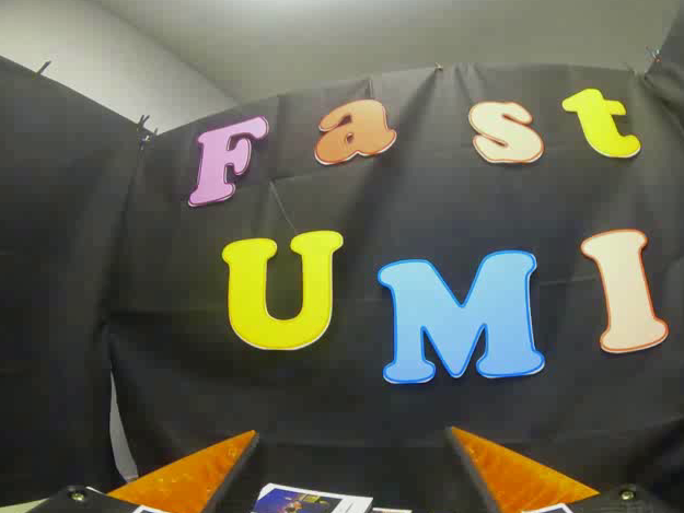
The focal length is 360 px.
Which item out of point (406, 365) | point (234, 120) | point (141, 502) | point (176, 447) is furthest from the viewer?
point (234, 120)

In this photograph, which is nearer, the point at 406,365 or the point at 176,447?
the point at 406,365

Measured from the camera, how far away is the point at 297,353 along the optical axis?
0.836 m

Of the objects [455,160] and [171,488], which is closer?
[171,488]

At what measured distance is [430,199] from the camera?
848 mm

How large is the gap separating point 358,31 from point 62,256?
2.541 meters

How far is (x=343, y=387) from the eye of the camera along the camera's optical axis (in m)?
0.774

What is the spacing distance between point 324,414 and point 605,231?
82.9 centimetres

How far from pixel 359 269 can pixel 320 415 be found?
1.348ft

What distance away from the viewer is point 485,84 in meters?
0.930

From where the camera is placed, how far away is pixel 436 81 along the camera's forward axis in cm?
98.8

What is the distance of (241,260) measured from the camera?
0.969 meters

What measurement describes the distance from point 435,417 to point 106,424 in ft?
3.520

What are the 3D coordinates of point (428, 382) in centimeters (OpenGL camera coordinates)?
(18.7, -30.9, -71.5)

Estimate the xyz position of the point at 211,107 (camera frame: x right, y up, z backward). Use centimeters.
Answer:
(-112.4, 150.5, -273.4)

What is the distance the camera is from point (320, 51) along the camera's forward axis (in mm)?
2476

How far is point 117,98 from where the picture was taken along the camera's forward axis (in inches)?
69.83

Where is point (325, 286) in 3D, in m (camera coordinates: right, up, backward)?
(-0.040, -0.081, -0.865)

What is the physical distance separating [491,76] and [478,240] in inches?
26.26

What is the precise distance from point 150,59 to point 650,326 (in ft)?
10.640

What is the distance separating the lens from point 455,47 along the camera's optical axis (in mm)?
2216

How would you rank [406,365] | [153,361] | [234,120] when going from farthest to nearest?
1. [234,120]
2. [153,361]
3. [406,365]

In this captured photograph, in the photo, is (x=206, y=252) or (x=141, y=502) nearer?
(x=141, y=502)
